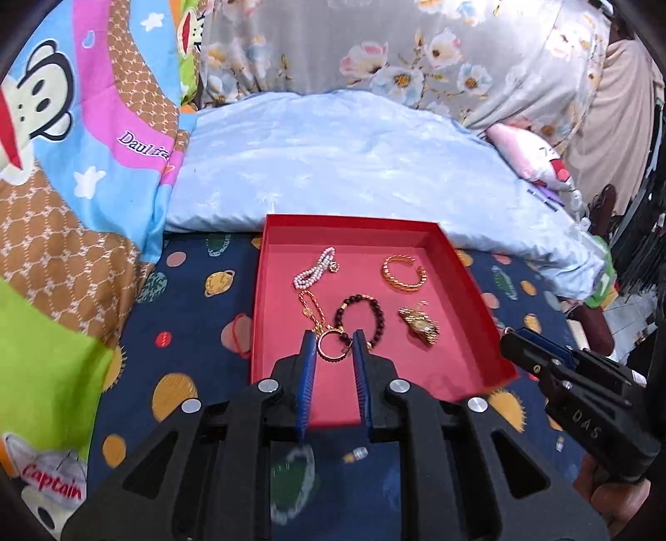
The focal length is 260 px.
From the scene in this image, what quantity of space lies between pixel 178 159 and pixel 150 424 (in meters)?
0.423

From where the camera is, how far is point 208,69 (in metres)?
0.660

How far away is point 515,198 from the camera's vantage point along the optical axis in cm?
56.3

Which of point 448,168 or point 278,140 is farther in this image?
point 448,168

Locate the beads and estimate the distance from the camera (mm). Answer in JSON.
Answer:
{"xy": [360, 318], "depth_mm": 273}

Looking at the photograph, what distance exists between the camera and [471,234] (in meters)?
0.373

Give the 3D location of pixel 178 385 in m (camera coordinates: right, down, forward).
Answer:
(-0.145, 0.109, 0.191)

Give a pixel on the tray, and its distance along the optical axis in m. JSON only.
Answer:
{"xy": [457, 353], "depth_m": 0.254}

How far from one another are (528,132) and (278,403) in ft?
4.298

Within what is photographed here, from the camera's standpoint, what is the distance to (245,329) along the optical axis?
0.246 meters

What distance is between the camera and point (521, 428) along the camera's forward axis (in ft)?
0.614

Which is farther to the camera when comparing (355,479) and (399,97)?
(399,97)

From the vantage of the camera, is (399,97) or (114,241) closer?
(114,241)

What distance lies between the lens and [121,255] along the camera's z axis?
22.7 cm

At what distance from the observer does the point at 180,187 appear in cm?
33.8

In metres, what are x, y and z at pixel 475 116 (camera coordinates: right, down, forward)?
(0.634, -0.686, 0.863)

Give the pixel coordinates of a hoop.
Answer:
(330,345)

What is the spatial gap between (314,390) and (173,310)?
0.179 metres

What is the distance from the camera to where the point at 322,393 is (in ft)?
0.693

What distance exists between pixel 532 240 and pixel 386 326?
0.400 m
